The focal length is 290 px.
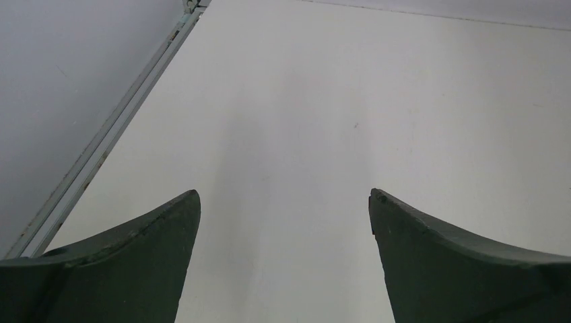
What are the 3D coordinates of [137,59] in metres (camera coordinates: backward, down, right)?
(-0.399, -0.144, -0.208)

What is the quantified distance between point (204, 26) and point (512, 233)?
441 mm

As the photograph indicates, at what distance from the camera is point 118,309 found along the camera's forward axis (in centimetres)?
7.5

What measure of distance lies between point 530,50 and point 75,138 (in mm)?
590

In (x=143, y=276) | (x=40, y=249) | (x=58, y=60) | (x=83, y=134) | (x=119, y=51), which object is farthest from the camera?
(x=119, y=51)

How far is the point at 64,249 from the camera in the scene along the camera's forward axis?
3.02 inches

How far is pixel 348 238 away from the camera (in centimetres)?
24.1

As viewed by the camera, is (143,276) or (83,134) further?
(83,134)

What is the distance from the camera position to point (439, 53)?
387mm

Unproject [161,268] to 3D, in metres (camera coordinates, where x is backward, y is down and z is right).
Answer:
(-0.102, 0.037, -0.044)

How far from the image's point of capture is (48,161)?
293 millimetres

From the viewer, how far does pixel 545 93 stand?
34.5 centimetres

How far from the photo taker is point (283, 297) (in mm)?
215

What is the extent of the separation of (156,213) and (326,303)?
0.513ft

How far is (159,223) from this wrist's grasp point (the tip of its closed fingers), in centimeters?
6.6

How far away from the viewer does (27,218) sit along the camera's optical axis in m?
0.28

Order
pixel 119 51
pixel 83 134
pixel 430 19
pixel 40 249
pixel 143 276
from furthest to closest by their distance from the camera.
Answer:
pixel 430 19 > pixel 119 51 > pixel 83 134 > pixel 40 249 > pixel 143 276

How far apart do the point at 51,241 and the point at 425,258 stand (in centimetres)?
28.8

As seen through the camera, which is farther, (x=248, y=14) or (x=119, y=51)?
(x=248, y=14)

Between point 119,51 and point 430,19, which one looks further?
point 430,19

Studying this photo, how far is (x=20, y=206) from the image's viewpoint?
0.27 meters

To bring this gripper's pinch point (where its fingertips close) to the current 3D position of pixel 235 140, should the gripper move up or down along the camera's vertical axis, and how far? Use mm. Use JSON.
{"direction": "up", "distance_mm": 40}

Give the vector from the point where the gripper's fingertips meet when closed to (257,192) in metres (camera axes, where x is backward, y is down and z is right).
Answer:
(-0.115, 0.009, -0.025)

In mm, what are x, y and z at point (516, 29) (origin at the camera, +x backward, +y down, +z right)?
(-424, -197, 340)

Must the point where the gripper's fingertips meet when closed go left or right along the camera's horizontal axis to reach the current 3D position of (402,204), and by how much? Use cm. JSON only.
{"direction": "right", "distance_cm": 4.8}

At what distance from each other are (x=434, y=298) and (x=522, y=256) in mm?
31

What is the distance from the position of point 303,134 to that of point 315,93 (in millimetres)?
65
